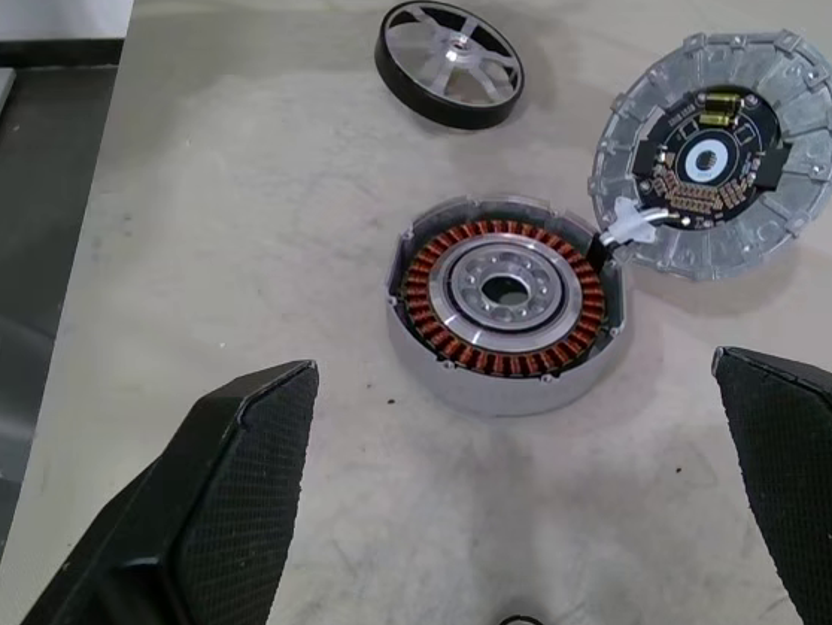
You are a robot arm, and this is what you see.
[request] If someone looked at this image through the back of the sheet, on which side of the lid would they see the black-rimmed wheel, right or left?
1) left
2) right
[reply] 2
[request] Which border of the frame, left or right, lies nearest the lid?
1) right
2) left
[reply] 1
